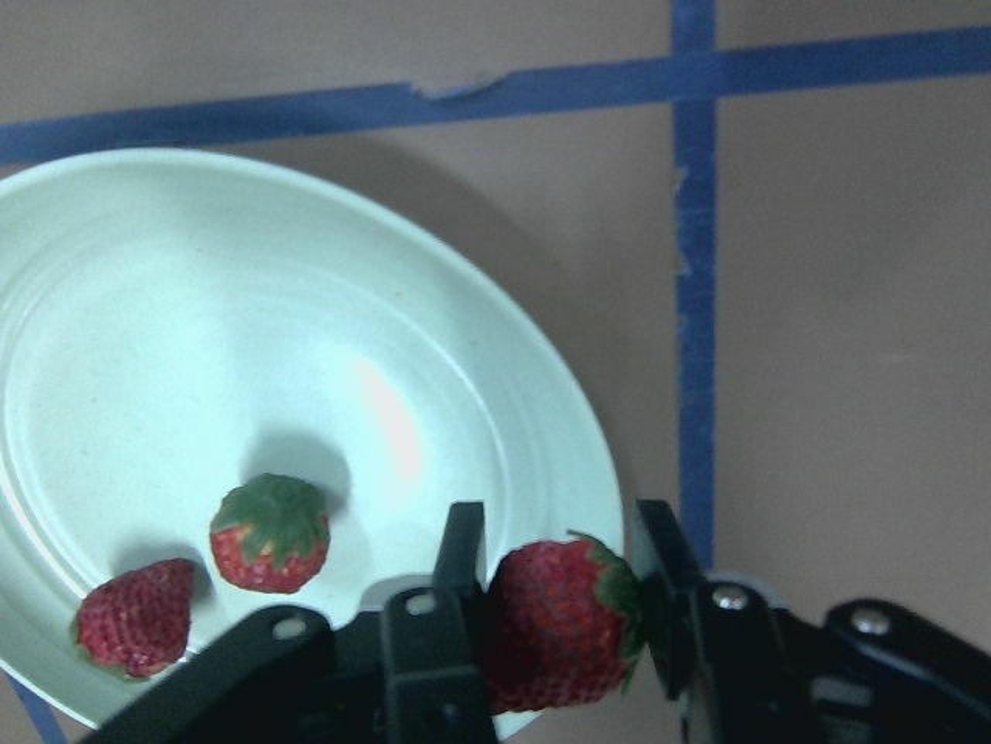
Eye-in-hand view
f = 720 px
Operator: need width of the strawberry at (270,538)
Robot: Around 3.3 cm.
